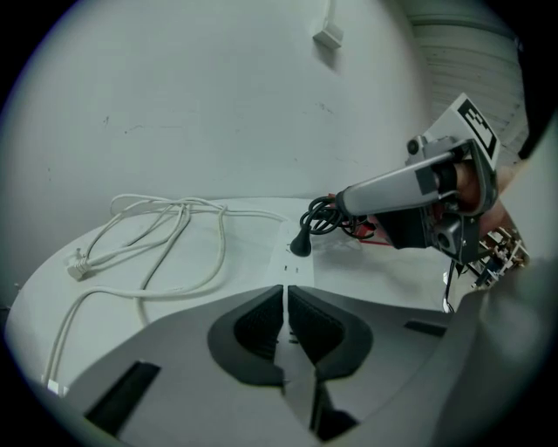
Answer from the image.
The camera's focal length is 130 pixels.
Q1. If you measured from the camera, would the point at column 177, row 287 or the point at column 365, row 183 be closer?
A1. The point at column 365, row 183

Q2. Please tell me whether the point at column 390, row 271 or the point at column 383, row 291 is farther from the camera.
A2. The point at column 390, row 271

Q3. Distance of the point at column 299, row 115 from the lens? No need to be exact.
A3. 32cm

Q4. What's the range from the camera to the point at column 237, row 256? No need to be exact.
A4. 19cm

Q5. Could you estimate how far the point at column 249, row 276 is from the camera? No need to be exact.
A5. 16cm

